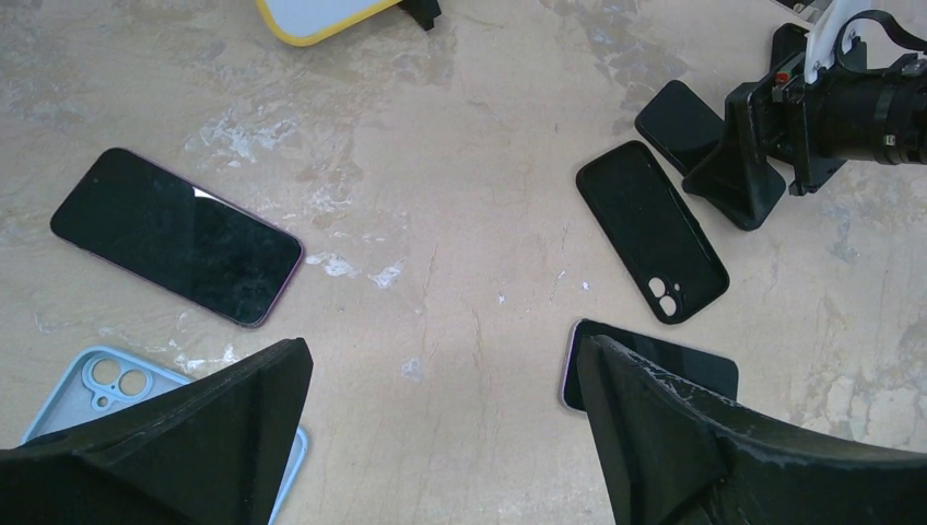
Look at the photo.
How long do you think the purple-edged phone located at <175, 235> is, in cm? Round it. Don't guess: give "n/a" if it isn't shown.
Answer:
Approx. 15 centimeters.
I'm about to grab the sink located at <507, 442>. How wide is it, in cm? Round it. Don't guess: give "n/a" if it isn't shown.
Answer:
n/a
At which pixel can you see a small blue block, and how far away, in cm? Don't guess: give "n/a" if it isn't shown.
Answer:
n/a
